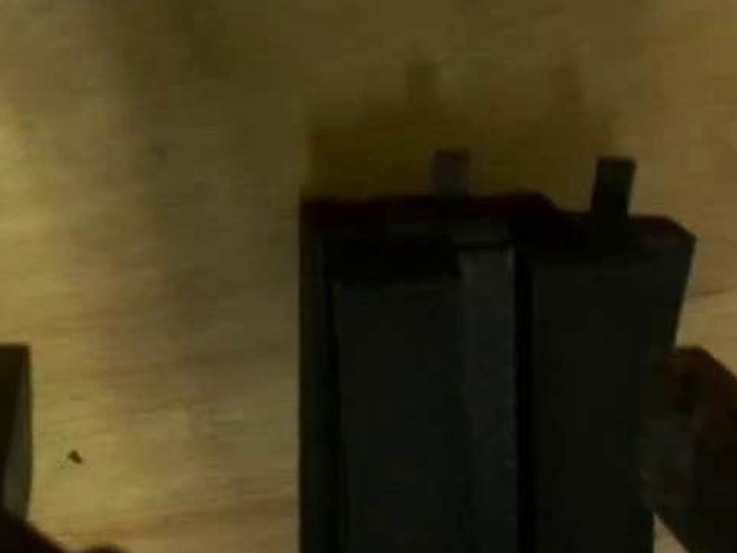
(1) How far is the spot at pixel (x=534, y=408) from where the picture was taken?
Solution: roughly 26.9 cm
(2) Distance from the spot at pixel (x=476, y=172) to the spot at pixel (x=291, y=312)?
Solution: roughly 6.1 cm
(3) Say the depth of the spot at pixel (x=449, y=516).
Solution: roughly 27.7 cm
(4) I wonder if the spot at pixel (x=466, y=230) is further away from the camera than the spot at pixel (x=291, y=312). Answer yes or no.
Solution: no
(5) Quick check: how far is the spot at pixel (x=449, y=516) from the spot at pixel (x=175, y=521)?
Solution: roughly 9.6 cm
